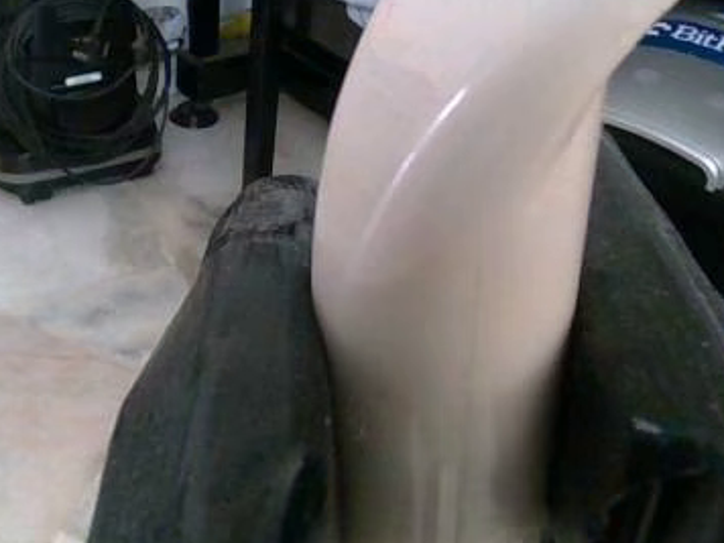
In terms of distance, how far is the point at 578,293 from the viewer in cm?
6.7

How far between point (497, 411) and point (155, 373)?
0.03m

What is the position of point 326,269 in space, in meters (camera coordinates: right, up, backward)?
(-0.003, 0.000, -0.063)

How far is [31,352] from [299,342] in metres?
1.00

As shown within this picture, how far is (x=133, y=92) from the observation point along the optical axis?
1182mm

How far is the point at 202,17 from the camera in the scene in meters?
1.35

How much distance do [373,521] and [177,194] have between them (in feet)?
4.05

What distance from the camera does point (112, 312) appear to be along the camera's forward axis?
3.449ft

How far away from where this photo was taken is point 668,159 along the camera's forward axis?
64.1 cm

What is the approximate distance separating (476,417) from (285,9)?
0.97m

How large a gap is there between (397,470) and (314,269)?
18 millimetres

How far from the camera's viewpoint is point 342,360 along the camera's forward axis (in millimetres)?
64

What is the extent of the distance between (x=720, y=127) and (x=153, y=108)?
854mm

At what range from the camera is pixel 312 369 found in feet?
0.20

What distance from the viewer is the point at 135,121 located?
120.6 centimetres

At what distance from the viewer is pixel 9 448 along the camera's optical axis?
87.8cm

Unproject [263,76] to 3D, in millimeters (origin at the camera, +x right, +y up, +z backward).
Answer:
(-130, 264, -1067)

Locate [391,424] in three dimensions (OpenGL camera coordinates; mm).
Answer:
(2, -12, -65)
